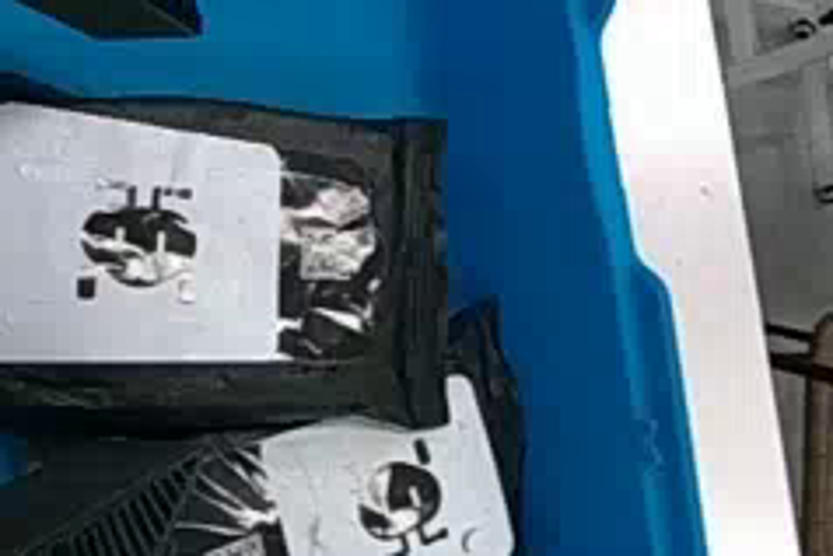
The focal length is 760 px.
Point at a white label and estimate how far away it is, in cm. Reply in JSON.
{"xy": [124, 274], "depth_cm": 17.3}
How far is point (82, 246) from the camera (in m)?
0.168
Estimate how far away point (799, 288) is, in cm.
195.0
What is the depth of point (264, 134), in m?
0.196
